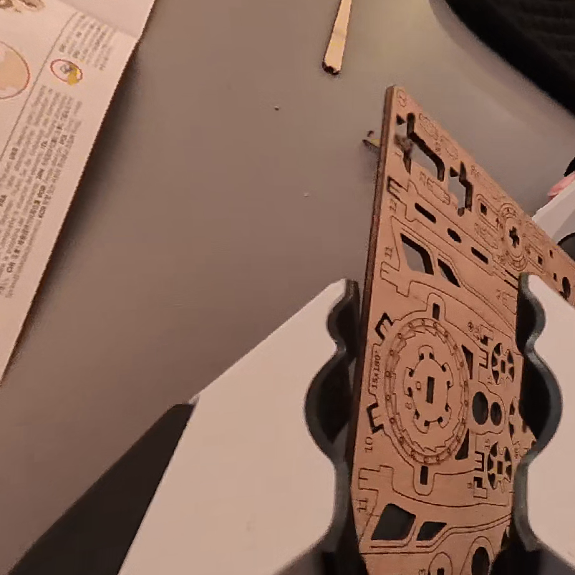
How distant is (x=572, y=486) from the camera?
68 millimetres

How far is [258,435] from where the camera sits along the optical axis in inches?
3.55

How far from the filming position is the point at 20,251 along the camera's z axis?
0.645ft

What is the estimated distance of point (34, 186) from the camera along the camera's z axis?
0.203 metres

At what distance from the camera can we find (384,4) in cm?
35.0

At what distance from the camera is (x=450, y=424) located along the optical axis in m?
0.156

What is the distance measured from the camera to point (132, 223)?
223mm
